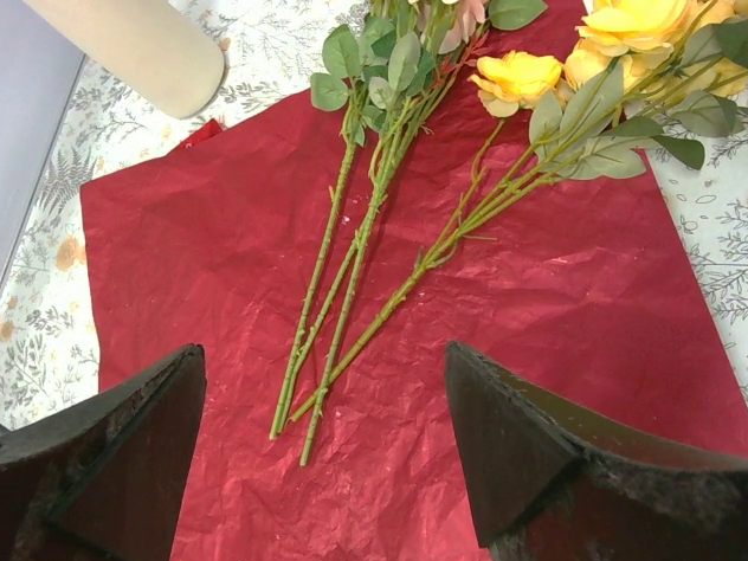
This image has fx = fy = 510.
To be placed on the big yellow rose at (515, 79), does the paper at (571, 296) have to go down or up in the frame? Answer: Up
in this photo, which way does the paper at (571, 296) have to slide to end up at the smooth cream tapered vase: right or left? Answer: Left
Tell me whether the paper at (571, 296) needs to go down or up in the image to reach the smooth cream tapered vase. Answer: Up
Tell me whether the big yellow rose is left or right of the smooth cream tapered vase in the image. Answer: Right
Is the big yellow rose narrow enough to fit in the gripper, which opens to 0.1 m? Answer: Yes
